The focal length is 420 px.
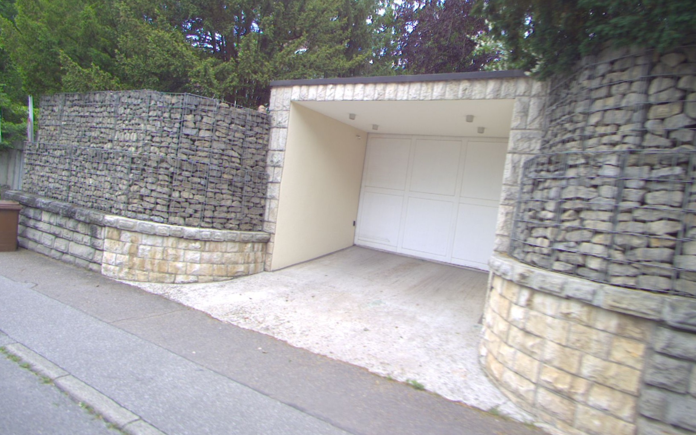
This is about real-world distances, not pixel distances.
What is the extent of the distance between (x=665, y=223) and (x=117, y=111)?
7995 mm

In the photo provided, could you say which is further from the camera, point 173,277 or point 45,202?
point 45,202

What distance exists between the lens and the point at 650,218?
2995 millimetres

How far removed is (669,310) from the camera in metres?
2.72

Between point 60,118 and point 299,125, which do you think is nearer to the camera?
point 299,125

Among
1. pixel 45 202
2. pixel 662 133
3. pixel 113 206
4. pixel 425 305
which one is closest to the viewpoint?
pixel 662 133

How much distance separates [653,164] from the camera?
9.85 feet

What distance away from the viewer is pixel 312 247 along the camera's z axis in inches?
331

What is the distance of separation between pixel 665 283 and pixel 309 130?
20.3 ft

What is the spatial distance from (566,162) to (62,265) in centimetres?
804

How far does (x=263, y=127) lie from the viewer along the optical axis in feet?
24.7

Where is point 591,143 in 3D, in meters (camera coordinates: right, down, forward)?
(2.14, -0.63, 3.60)

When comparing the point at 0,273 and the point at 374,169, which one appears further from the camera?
the point at 374,169

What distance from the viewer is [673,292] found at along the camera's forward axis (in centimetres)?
292

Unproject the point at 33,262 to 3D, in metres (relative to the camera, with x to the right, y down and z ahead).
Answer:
(-5.45, 0.76, 7.61)

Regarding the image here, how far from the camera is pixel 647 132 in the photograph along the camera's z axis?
10.7 feet

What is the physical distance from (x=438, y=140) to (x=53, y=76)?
8.16 meters

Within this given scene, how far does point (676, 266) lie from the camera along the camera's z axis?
2.95 meters

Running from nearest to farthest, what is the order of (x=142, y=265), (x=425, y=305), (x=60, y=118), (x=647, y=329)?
(x=647, y=329) < (x=425, y=305) < (x=142, y=265) < (x=60, y=118)

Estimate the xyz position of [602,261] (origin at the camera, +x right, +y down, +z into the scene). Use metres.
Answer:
(2.01, 0.34, 3.21)

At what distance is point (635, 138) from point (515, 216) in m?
2.01

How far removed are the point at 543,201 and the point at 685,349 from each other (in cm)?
157

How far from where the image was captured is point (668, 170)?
116 inches
